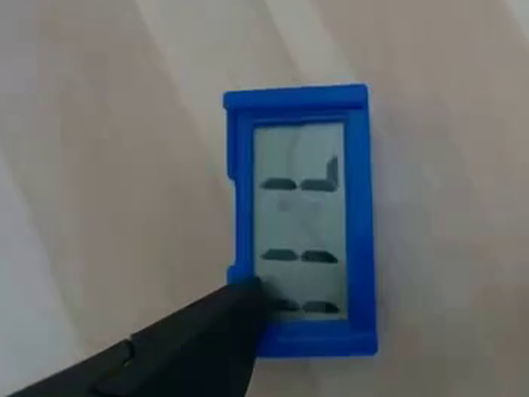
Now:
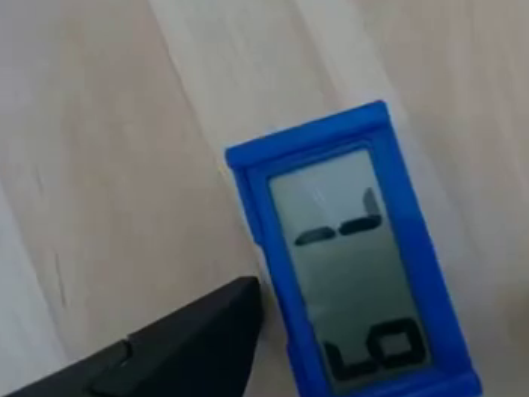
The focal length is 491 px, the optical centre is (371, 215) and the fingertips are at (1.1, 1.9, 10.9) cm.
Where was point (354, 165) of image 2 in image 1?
[329, 134]
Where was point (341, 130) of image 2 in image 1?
[326, 101]
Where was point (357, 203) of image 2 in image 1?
[322, 166]
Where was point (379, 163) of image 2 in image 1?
[349, 138]
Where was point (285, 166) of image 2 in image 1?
[271, 119]
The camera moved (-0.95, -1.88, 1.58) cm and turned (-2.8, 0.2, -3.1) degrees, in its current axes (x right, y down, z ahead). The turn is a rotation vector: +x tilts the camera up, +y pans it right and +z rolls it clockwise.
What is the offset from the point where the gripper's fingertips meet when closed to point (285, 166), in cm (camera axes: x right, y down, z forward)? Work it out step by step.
In image 1: (271, 119)
Lens distortion: small
Without the rotation = (271, 119) rotated by (2.8, -0.2, 3.1) degrees = (274, 88)
Parallax in y = 88 − 166 = -78 px
Pixels from centre = 88 − 215 = -127 px
Depth = (focal length × move down − pixels from centre × move ahead) / parallax = (491 × (-1.88) − (-127) × 1.58) / (-78) = (-923.08 − (-200.66)) / (-78) = -722.42 / (-78) = 9.3 cm
Right of the camera = (x − centre x) × depth / focal length = (285 − 371) × 9.3 / 491 = -1.6 cm
Down from the camera = (y − centre y) × depth / focal length = (166 − 215) × 9.3 / 491 = -0.9 cm
Offset = (right, down, depth) − fingertips = (-1.6, -0.9, 9.3) − (1.1, 1.9, 10.9) = (-2.7, -2.8, -1.6) cm
Between the fingers? no
